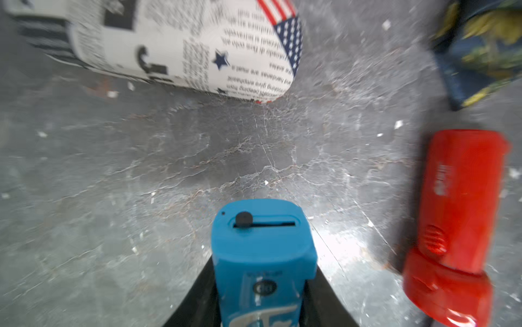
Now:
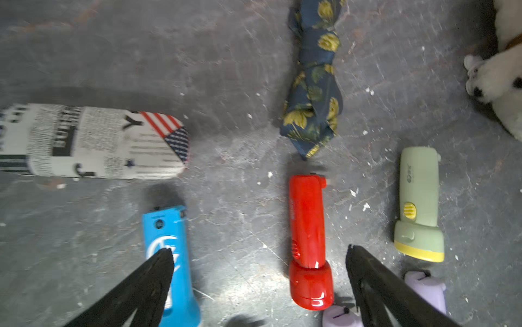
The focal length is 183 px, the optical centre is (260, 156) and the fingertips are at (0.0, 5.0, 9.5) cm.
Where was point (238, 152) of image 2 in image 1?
[357, 81]
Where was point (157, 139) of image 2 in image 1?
[264, 27]
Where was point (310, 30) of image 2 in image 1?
out of view
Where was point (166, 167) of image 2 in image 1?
[271, 78]
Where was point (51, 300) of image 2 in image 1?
[102, 238]
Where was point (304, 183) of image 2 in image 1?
[472, 142]
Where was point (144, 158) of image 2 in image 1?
[242, 54]
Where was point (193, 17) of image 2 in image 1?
out of view
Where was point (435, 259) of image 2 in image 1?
out of view
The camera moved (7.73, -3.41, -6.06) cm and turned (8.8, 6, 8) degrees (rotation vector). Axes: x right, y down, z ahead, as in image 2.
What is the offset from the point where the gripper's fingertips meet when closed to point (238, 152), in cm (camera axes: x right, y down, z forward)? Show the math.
Match in image 1: (357, 81)
Lens distortion: small
With the camera's turn undone = (357, 81) rotated by (-8.8, -6, -8) degrees = (321, 104)
Shift in x = 321 − 238 = 83 px
Pixels from centre = 321 − 260 = 61 px
Depth = (focal length × move right − pixels from centre × move ahead) / shift = (183 × 7.73 − 61 × (-6.06)) / 83 = (1414.59 − (-369.66)) / 83 = 1784.25 / 83 = 21.5 cm
Right of the camera = (x − centre x) × depth / focal length = (238 − 260) × 21.5 / 183 = -2.6 cm
Down from the camera = (y − centre y) × depth / focal length = (152 − 156) × 21.5 / 183 = -0.5 cm
From the fingertips = (right, down, depth) − fingertips = (-2.6, -0.5, 21.5) − (0.0, 5.0, 9.5) = (-2.6, -5.5, 12.0) cm
Would closing now pinch that exact spot? no
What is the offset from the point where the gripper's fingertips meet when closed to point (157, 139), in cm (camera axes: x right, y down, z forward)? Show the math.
Match in image 1: (264, 27)
Lens distortion: small
With the camera's turn undone = (264, 27) rotated by (-8.8, -6, -8) degrees = (231, 66)
Shift in x = 231 − 157 = 74 px
Pixels from centre = 231 − 260 = -29 px
Depth = (focal length × move right − pixels from centre × move ahead) / shift = (183 × 7.73 − (-29) × (-6.06)) / 74 = (1414.59 − 175.74) / 74 = 1238.85 / 74 = 16.7 cm
Right of the camera ≈ -9.5 cm
Down from the camera ≈ -1.4 cm
From the fingertips = (right, down, depth) − fingertips = (-9.5, -1.4, 16.7) − (0.0, 5.0, 9.5) = (-9.5, -6.4, 7.2) cm
Would closing now pinch that exact spot? no
